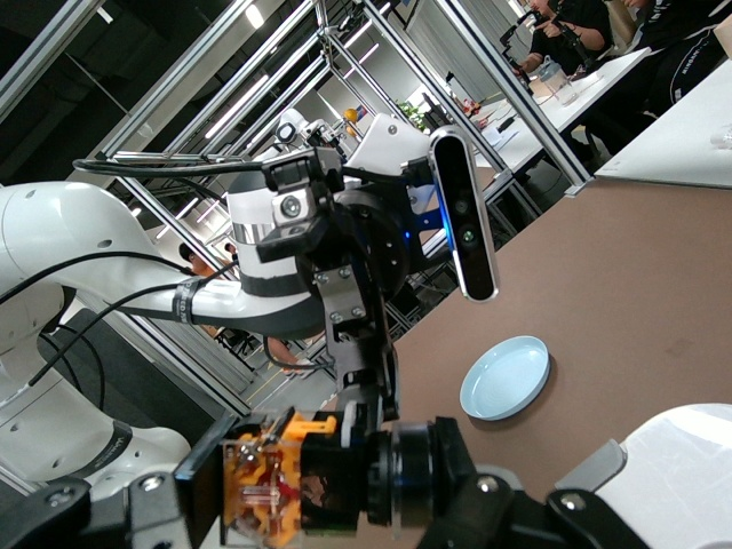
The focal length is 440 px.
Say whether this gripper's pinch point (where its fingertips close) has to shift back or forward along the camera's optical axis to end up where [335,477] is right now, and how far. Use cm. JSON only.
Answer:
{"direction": "back", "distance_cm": 3.8}

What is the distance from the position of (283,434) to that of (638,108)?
2386 millimetres

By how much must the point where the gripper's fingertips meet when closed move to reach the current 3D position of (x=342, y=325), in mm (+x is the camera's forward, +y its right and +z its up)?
(113, -6, 29)

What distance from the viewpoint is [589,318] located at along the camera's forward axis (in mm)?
767

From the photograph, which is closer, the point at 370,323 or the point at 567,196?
the point at 370,323

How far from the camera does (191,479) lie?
11.6 centimetres

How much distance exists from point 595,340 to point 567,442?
0.190m

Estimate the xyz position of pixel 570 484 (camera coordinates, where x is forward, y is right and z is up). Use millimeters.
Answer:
(358, 164, -170)

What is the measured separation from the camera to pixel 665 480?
1.024 feet

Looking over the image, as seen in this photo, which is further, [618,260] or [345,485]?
[618,260]

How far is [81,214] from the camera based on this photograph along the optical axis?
42.3 cm

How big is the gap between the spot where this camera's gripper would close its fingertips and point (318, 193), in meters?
0.124

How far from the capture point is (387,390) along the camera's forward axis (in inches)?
11.29

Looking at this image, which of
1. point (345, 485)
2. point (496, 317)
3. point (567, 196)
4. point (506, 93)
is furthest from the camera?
point (567, 196)

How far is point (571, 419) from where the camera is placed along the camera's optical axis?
632 millimetres

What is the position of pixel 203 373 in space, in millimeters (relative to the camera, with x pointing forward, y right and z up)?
(1255, -472, -276)

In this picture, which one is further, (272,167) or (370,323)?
(370,323)

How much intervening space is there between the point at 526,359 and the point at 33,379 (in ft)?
2.383

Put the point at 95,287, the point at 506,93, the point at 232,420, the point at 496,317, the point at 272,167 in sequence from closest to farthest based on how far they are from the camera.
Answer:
the point at 232,420 → the point at 272,167 → the point at 95,287 → the point at 496,317 → the point at 506,93

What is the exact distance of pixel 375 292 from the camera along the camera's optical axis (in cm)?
27.6

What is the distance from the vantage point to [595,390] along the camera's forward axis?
640 mm

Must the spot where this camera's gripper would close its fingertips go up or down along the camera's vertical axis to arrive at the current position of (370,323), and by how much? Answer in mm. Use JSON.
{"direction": "up", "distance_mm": 31}

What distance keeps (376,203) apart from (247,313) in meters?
0.167

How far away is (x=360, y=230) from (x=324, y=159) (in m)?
0.048

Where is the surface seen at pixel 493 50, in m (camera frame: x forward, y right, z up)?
(1.070, 0.304, 0.549)

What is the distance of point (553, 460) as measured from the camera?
602 mm

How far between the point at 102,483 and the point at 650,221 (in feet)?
3.314
